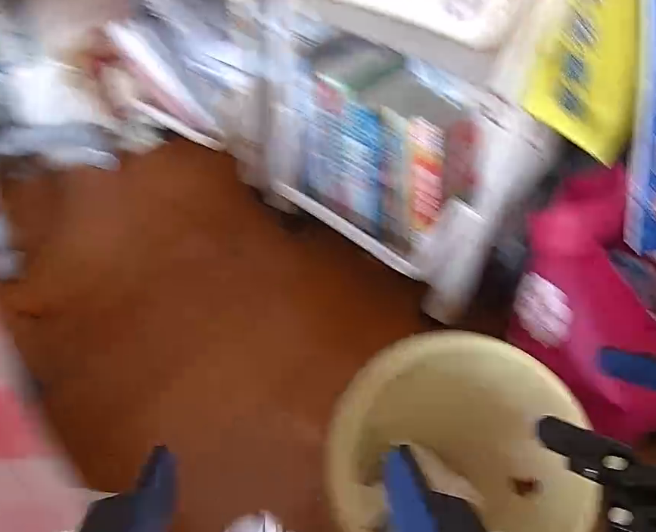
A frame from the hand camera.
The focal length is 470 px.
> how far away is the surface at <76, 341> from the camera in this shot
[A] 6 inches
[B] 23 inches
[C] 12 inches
B
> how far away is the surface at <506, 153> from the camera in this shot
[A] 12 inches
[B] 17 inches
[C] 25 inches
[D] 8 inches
B
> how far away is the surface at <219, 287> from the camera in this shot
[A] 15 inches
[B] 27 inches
B
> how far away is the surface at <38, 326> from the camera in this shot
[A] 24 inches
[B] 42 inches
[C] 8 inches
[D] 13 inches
A
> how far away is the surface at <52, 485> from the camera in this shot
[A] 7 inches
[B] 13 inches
A
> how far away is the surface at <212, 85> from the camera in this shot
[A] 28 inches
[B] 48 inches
A
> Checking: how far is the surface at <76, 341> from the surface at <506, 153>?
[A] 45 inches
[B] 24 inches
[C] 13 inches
B
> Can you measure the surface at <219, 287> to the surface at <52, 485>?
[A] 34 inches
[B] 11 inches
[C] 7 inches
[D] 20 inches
D
